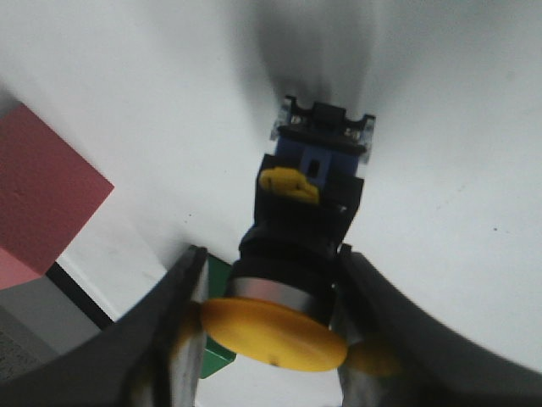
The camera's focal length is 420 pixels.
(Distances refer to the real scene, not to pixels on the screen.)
Between the spot at pixel (174, 176) and the spot at pixel (364, 191), the distance is 9.2 centimetres.
In camera coordinates, the spot at pixel (199, 291) has a depth of 9.8 centimetres.
Along the camera's viewing axis, the spot at pixel (174, 176) is 20.3 centimetres out.
